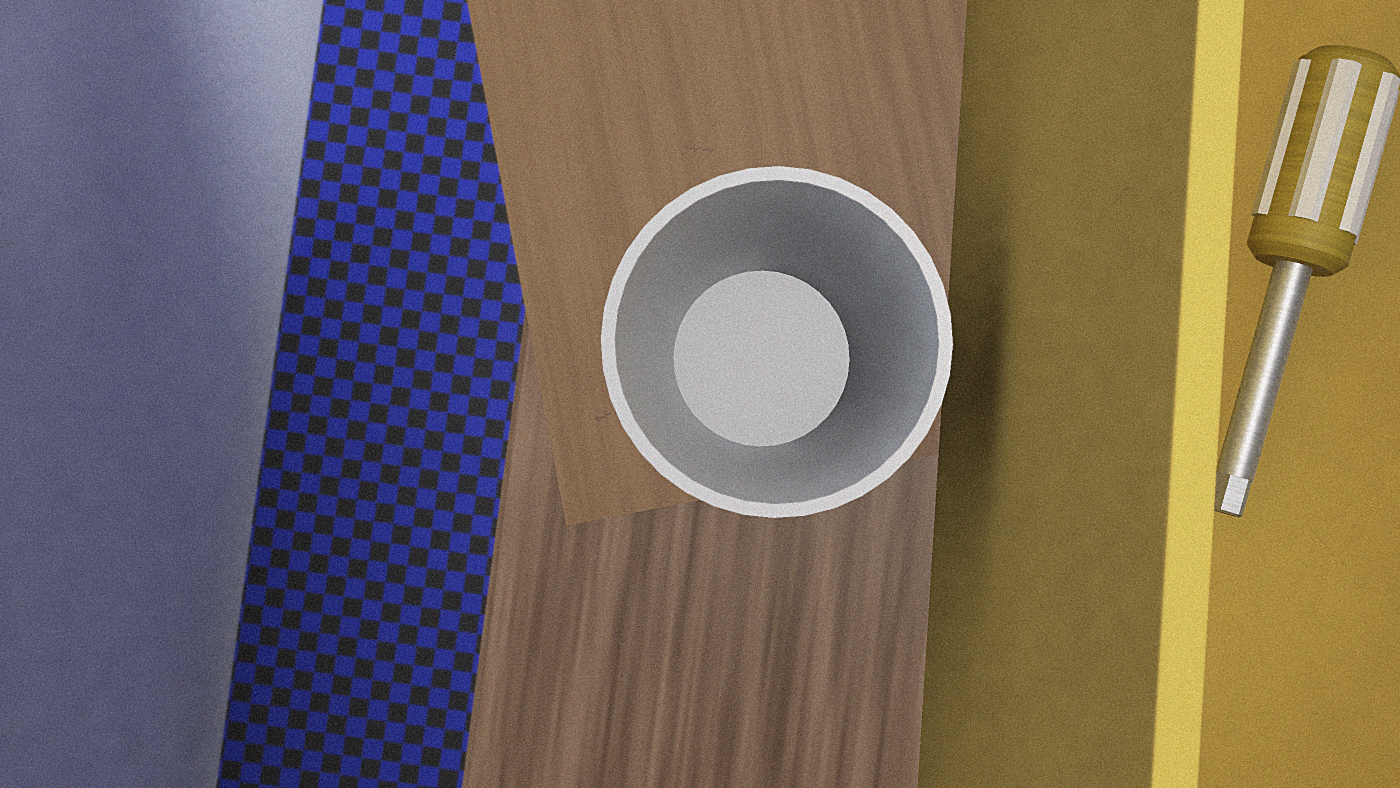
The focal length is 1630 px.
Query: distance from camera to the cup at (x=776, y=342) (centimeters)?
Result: About 44.4 cm.
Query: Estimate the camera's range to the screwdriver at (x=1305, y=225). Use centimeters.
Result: Its depth is about 41.9 cm.
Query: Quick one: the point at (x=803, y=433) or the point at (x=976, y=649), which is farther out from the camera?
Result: The point at (x=803, y=433) is the more distant one.
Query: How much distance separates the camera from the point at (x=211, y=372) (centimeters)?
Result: About 107.3 cm.
